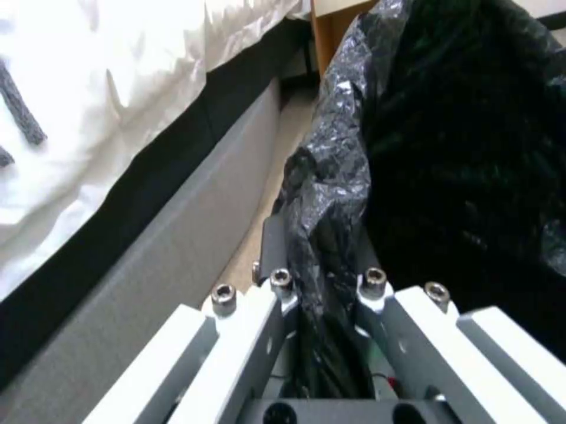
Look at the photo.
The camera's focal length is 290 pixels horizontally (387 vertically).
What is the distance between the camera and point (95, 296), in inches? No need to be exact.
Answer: 16 inches
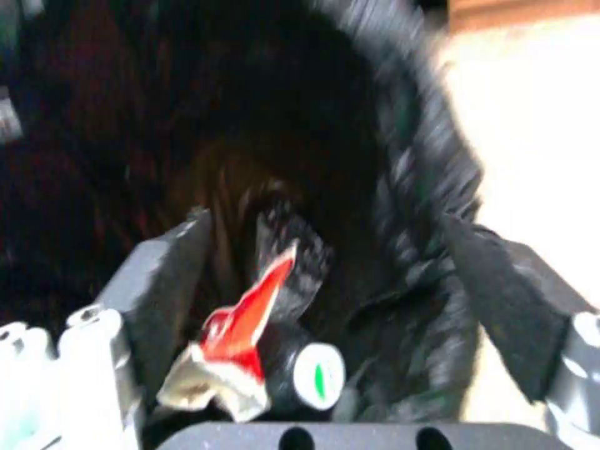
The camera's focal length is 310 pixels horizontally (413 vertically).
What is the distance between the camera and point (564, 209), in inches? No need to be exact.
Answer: 17 inches
